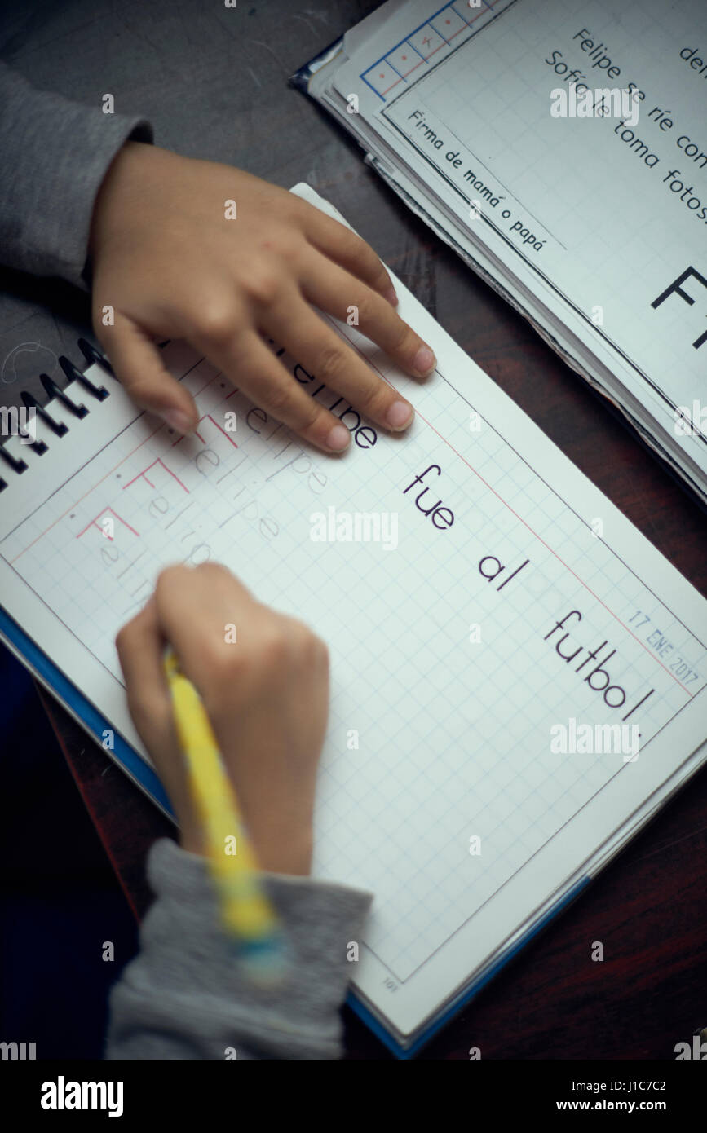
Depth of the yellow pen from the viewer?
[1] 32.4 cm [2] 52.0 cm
1
